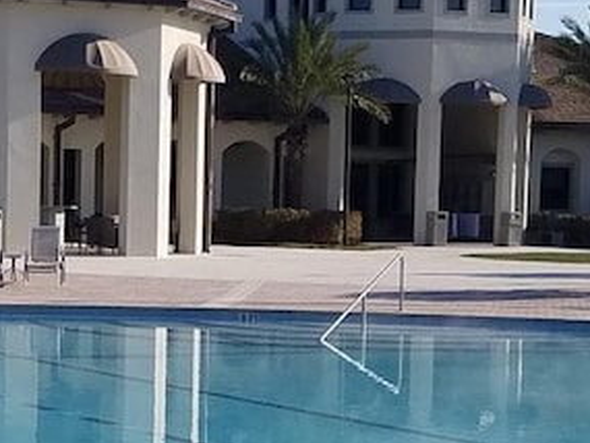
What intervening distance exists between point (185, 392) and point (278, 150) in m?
31.1

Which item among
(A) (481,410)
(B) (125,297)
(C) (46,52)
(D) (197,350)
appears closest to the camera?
(A) (481,410)

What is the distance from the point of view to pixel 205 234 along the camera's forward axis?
37.1m

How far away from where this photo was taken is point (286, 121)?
1811 inches

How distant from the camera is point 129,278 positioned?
2859 cm

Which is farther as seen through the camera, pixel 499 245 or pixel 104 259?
pixel 499 245

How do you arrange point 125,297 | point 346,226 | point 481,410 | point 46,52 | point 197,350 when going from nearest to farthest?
1. point 481,410
2. point 197,350
3. point 125,297
4. point 46,52
5. point 346,226

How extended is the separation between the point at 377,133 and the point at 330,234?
6358 millimetres

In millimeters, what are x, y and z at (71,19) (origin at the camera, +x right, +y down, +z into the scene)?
(-4421, -3988, 32707)

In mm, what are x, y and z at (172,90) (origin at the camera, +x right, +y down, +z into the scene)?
(-2732, -2934, 37009)

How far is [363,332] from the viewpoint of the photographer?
22.2m

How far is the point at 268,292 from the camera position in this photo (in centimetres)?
2622

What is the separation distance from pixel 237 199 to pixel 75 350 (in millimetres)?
29718

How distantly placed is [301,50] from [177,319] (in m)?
22.2

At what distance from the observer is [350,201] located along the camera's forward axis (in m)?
49.7

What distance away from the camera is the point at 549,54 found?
173ft

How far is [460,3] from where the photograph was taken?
152ft

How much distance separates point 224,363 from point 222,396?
255 cm

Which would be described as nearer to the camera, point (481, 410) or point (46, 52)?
point (481, 410)

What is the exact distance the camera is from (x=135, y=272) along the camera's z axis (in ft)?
99.2

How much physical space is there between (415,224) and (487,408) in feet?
104

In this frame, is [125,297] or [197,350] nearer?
[197,350]

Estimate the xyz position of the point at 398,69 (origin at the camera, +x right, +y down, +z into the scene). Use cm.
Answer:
(287, -422, 4659)
